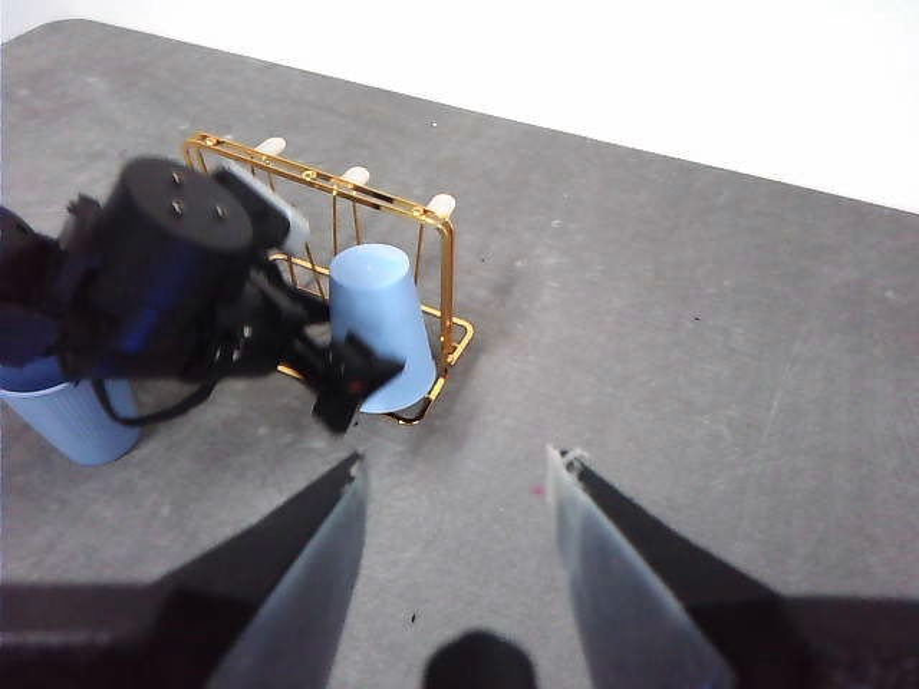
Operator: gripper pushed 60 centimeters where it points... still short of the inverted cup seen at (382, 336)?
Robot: No
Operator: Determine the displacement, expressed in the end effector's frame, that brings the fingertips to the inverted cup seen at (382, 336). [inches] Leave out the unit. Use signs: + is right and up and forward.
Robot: [-2.4, -3.4, 12.1]
